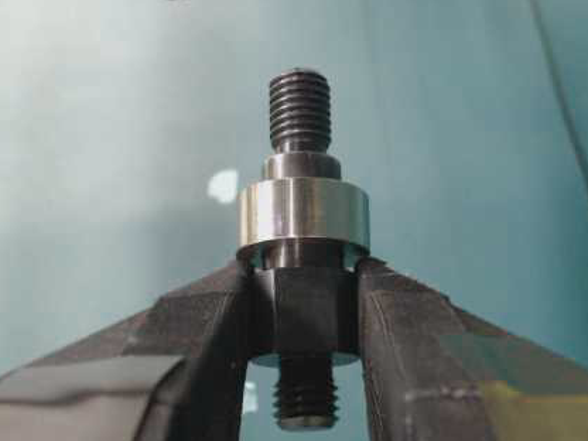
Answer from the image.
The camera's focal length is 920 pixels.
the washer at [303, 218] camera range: 16 cm
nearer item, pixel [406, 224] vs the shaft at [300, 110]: the shaft at [300, 110]
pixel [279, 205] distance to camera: 16 cm
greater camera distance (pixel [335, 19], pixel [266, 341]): pixel [335, 19]
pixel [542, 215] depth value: 37 cm
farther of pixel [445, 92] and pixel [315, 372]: pixel [445, 92]
